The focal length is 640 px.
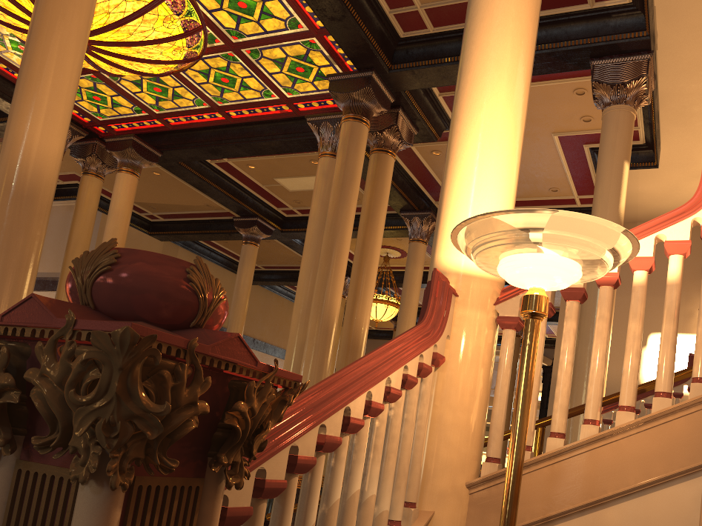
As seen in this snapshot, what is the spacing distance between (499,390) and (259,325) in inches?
729

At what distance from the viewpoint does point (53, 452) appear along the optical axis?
3.62 feet

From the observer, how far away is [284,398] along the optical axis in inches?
51.7

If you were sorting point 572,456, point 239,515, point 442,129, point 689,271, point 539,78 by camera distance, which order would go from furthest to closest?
point 689,271
point 442,129
point 539,78
point 572,456
point 239,515

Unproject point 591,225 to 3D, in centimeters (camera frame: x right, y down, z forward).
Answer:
(66, -10, 177)

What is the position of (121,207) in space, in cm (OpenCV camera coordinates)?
(-377, -85, 1135)

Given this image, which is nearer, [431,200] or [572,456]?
[572,456]

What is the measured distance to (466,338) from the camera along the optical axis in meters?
2.70

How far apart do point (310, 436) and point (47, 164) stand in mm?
3609

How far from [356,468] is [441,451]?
0.64m

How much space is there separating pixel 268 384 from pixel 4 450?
453 mm

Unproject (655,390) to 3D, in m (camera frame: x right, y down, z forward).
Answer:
(1.20, 0.49, 2.40)

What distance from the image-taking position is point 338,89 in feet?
28.2

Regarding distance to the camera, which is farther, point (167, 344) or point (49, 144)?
point (49, 144)

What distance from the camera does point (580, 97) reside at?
8698 millimetres

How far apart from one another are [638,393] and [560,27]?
4679 millimetres

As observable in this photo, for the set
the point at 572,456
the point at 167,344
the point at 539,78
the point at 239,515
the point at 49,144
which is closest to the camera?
the point at 167,344

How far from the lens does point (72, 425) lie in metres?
1.03

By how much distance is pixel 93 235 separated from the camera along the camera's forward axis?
15688mm

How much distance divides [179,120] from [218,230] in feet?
15.9

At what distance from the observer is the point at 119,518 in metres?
1.04

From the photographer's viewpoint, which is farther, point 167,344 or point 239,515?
point 239,515

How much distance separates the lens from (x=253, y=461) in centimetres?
152
